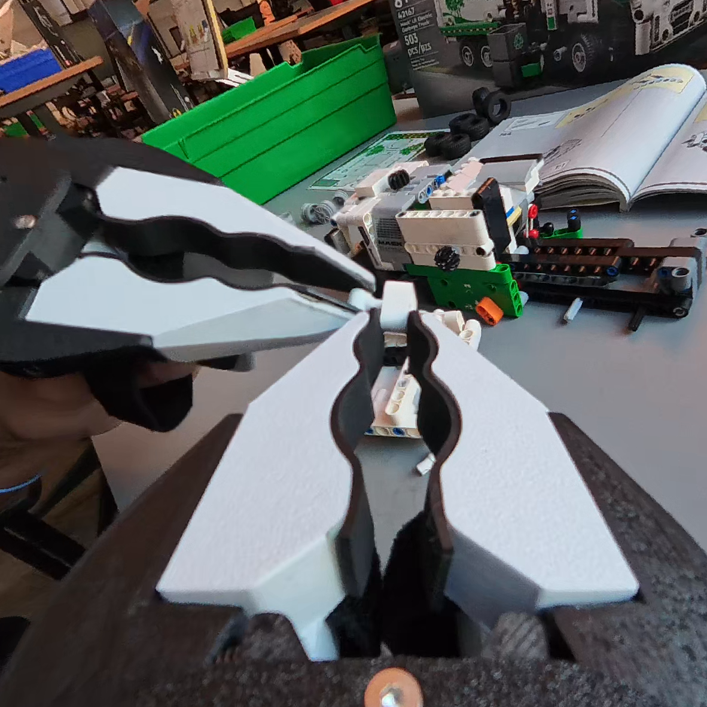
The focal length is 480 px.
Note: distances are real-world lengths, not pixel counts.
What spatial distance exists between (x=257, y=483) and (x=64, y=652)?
3.1cm

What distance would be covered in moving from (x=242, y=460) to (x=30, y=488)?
0.300 metres

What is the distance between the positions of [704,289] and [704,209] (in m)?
0.078

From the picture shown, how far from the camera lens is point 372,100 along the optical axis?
2.057ft

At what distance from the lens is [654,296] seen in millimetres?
222

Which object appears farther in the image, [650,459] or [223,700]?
[650,459]

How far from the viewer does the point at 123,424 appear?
0.342 metres

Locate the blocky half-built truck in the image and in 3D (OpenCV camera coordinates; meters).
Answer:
(449, 235), at (0.053, -0.062, 0.253)

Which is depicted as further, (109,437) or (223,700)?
(109,437)

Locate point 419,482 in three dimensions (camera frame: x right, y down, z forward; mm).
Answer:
(31, 57, 208)

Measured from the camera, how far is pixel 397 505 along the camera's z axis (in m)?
0.204

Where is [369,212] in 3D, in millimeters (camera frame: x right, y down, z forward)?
(12, -84, 292)

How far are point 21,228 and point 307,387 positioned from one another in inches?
4.92

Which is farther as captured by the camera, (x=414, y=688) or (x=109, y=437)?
(x=109, y=437)

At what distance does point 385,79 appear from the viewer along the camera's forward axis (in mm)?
625

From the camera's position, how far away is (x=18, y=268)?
16.5cm

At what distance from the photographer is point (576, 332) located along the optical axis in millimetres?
236

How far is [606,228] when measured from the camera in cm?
29.3
